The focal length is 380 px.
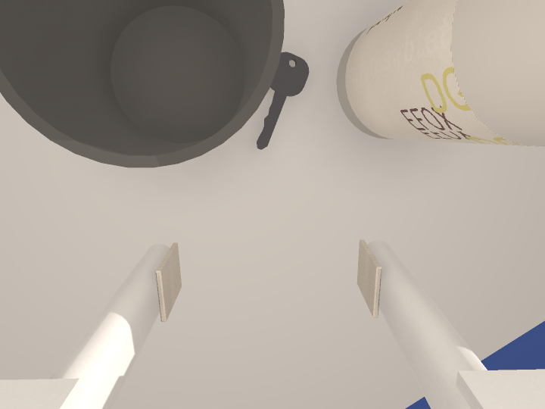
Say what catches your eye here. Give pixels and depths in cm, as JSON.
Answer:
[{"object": "key", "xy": [282, 88], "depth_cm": 19.5}, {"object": "bottle", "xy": [450, 73], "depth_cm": 10.6}, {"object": "mug", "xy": [138, 73], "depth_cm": 18.4}]

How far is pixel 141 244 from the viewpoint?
0.670 feet

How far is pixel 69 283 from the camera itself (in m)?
0.203

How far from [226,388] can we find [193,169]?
134mm

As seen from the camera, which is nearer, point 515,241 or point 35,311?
point 35,311

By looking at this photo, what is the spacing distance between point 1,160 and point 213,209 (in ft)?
0.351

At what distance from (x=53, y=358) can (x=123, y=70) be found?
0.162 metres

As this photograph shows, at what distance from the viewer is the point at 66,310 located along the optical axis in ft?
0.674

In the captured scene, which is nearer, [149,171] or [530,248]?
[149,171]

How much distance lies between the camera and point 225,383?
22.7cm

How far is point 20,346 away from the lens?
206mm

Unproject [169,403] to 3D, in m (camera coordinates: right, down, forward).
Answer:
(-0.062, 0.119, 0.224)

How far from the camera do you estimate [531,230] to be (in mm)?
236

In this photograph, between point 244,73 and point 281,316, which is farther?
point 281,316

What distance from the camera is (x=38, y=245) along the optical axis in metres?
0.197

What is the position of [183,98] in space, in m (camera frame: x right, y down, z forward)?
(-0.045, -0.054, 0.189)

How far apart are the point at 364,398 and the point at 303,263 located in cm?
10.2

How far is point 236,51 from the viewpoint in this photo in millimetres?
188
